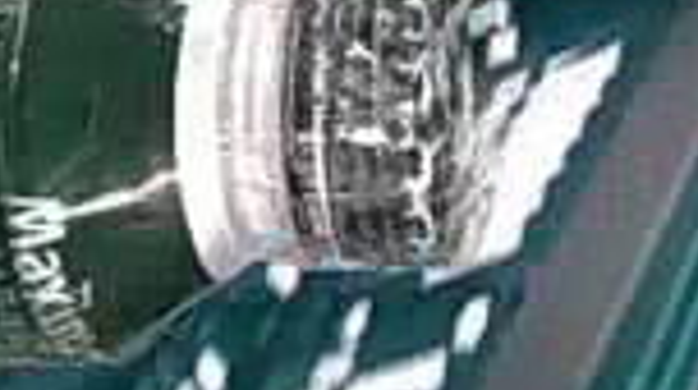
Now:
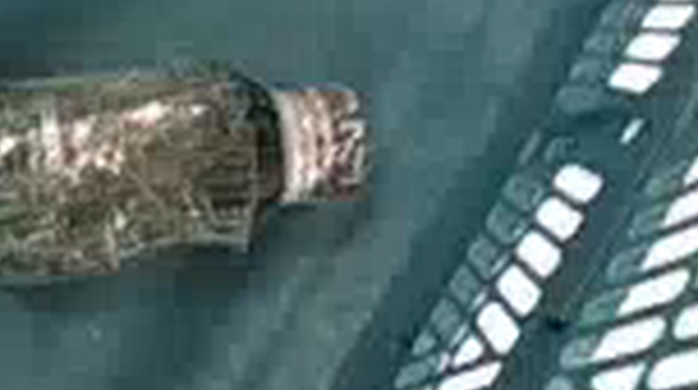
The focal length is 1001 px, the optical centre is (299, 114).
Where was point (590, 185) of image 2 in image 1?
[218, 377]
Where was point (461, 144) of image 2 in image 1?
hidden
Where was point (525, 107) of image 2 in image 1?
hidden
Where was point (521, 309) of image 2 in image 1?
out of view
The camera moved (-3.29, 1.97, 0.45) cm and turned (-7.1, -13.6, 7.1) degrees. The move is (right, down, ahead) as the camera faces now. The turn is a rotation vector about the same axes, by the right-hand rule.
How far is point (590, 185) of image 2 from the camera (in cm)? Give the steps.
Match in image 1: (218, 377)
Lens distortion: small
Corrected for the turn = (218, 377) rotated by (7.1, 13.6, -7.1) degrees = (481, 243)
Parallax in x = 481 - 590 = -109 px
Pixels from centre = 481 - 299 = 182 px
Depth = (focal length * move right - pixels from centre * move ahead) / parallax = (1001 * (-3.29) - 182 * 0.45) / (-109) = (-3293.29 - 81.9) / (-109) = -3375.19 / (-109) = 31.0 cm
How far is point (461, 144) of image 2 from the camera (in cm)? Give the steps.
Match in image 1: hidden, so can't triangulate
Depth by eye ~ 39.4 cm
